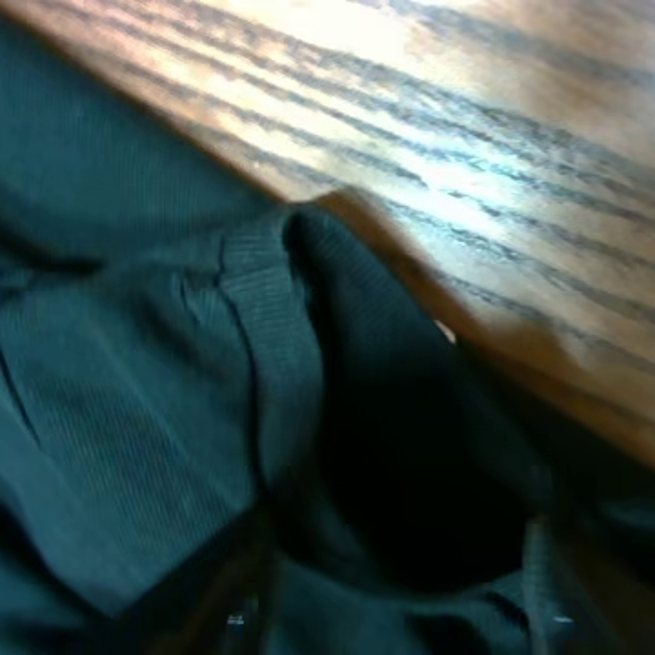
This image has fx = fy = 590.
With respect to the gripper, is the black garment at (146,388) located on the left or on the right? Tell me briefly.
Left, I think.
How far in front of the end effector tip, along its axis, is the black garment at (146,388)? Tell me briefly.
3.3 centimeters or so.
